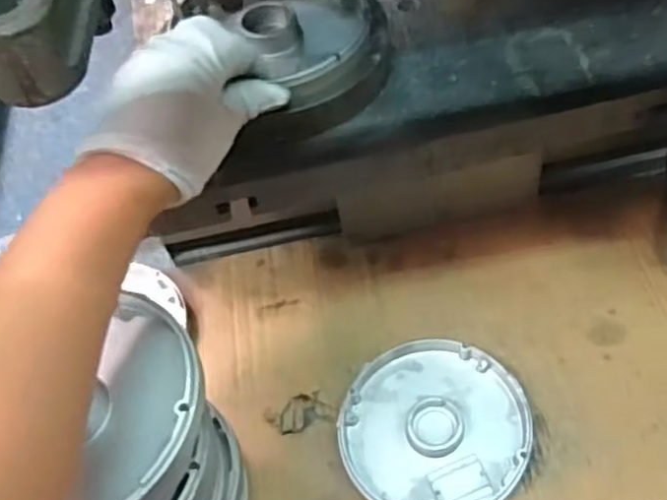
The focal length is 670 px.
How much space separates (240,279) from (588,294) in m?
0.307

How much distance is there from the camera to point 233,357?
56.3cm

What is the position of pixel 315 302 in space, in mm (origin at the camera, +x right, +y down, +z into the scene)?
(-14, 46, 589)

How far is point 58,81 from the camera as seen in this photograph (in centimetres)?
22.4

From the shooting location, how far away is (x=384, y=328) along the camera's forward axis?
0.562m

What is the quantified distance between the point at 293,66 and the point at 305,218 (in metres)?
0.179

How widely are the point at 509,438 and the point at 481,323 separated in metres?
0.102

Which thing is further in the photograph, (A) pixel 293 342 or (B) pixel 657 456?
(A) pixel 293 342

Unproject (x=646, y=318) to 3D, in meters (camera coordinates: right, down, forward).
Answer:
(0.261, 0.057, 0.528)

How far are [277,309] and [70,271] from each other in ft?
0.941

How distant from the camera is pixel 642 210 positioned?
583 mm

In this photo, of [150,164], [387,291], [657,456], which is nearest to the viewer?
[150,164]

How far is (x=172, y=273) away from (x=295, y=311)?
12.0cm

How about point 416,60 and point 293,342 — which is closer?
point 416,60

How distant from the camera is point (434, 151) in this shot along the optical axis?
17.87 inches

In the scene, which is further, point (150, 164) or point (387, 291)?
point (387, 291)

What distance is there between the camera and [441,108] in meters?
0.464

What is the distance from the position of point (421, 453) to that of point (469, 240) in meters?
0.207

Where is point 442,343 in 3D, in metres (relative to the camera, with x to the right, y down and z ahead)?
(0.088, 0.076, 0.527)

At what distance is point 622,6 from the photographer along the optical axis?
1.622ft

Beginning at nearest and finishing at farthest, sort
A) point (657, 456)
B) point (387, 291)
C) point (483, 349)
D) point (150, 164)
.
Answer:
point (150, 164)
point (657, 456)
point (483, 349)
point (387, 291)

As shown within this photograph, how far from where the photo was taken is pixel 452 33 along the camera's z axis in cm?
50.9

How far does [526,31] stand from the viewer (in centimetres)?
49.5
